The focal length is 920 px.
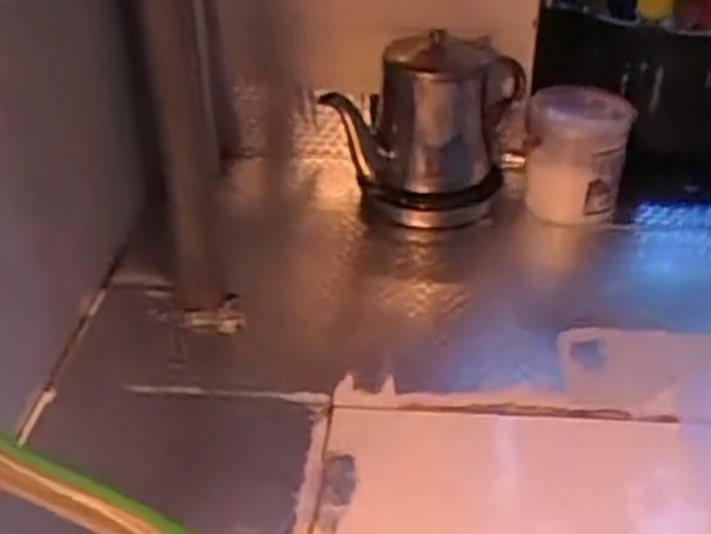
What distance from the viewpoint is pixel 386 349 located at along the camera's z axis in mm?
660

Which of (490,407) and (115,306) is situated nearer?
(490,407)

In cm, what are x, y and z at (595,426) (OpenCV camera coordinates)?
(15.2, 10.1, 57.7)

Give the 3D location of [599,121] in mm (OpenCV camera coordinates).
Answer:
(203, -121, 757)

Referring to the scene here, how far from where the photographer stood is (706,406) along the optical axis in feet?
1.933

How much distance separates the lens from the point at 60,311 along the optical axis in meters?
0.723

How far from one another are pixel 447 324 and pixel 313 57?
0.383 metres

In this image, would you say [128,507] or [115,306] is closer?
[128,507]

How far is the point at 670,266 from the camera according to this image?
2.604 feet

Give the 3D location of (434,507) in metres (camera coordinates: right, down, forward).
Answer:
(0.045, 0.137, 0.522)

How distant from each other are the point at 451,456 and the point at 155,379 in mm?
203

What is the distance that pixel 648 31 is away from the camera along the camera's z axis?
2.499 feet

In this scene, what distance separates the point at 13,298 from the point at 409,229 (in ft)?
1.036

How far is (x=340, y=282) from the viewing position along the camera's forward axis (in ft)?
2.329

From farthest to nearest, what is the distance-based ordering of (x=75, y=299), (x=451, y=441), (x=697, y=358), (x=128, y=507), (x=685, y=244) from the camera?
(x=685, y=244), (x=75, y=299), (x=697, y=358), (x=451, y=441), (x=128, y=507)

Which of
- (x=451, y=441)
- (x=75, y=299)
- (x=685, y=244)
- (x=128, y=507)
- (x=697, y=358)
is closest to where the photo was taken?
(x=128, y=507)

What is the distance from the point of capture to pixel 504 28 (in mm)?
985

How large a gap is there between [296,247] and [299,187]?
9.7 centimetres

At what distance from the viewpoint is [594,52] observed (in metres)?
0.797

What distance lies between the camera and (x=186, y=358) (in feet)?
2.095

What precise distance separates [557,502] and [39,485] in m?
0.299

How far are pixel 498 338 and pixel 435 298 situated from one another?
61mm

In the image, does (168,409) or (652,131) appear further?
(652,131)
